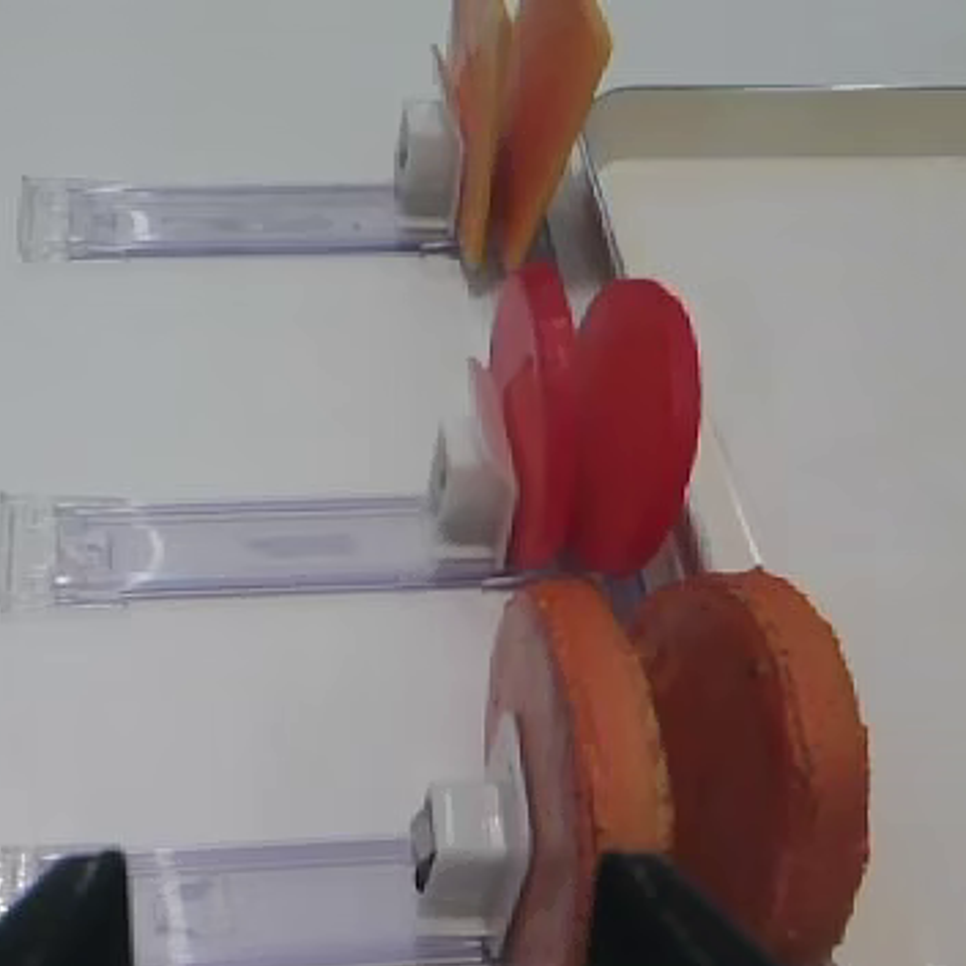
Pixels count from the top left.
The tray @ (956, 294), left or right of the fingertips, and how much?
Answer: right: 22 centimeters
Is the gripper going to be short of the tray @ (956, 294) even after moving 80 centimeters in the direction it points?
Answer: no
